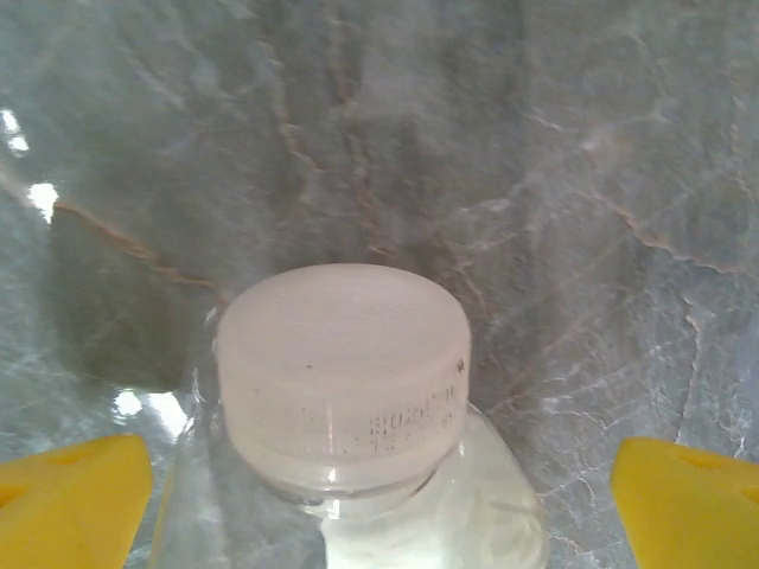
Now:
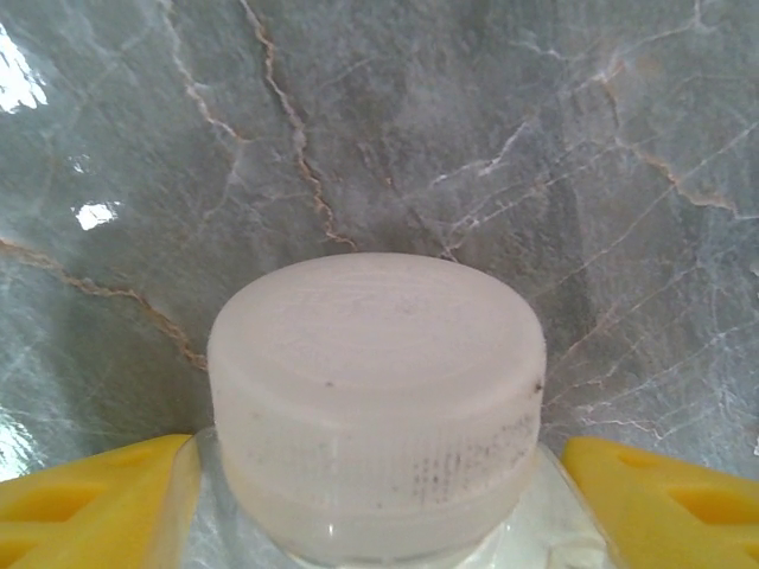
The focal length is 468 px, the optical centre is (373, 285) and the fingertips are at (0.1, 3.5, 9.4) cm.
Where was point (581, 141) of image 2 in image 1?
[569, 192]
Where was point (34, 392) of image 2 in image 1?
[108, 360]
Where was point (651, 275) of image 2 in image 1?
[610, 297]
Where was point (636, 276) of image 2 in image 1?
[599, 297]
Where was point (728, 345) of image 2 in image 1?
[662, 355]
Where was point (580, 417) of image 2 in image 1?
[546, 407]
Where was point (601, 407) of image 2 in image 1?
[563, 399]
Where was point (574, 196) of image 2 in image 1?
[559, 232]
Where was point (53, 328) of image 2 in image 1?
[137, 308]
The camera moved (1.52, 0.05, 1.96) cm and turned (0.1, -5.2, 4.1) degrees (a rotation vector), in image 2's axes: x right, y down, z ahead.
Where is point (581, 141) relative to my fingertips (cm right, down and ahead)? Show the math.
In image 1: (569, 192)
Lens distortion: small
Without the rotation = (569, 192) rotated by (-0.1, 5.2, -4.1) degrees = (613, 173)
Parallax in x = 613 − 581 = 32 px
Pixels from centre = 613 − 373 = 240 px
Depth = (focal length × move right − pixels from centre × move ahead) ÷ parallax = (468 × 1.52 − 240 × 1.96) ÷ 32 = (711.36 − 470.4) ÷ 32 = 240.96 ÷ 32 = 7.5 cm
Right of the camera = (x − centre x) × depth ÷ focal length = (581 − 373) × 7.5 ÷ 468 = 3.3 cm
Down from the camera = (y − centre y) × depth ÷ focal length = (141 − 285) × 7.5 ÷ 468 = -2.3 cm
From the fingertips = (right, down, depth) − fingertips = (3.3, -2.3, 7.5) − (0.1, 3.5, 9.4) = (3.2, -5.8, -1.9) cm
Is that point where the fingertips would close? no
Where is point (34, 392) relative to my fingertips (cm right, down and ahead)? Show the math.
In image 1: (108, 360)
Lens distortion: small
Without the rotation = (108, 360) rotated by (-0.1, 5.2, -4.1) degrees = (167, 374)
Parallax in x = 167 − 34 = 133 px
Pixels from centre = 167 − 373 = -206 px
Depth = (focal length × move right − pixels from centre × move ahead) ÷ parallax = (468 × 1.52 − (-206) × 1.96) ÷ 133 = (711.36 − (-403.76)) ÷ 133 = 1115.12 ÷ 133 = 8.4 cm
Right of the camera = (x − centre x) × depth ÷ focal length = (34 − 373) × 8.4 ÷ 468 = -6.1 cm
Down from the camera = (y − centre y) × depth ÷ focal length = (392 − 285) × 8.4 ÷ 468 = 1.9 cm
From the fingertips = (right, down, depth) − fingertips = (-6.1, 1.9, 8.4) − (0.1, 3.5, 9.4) = (-6.2, -1.6, -1.0) cm
Is that point where the fingertips would close? no
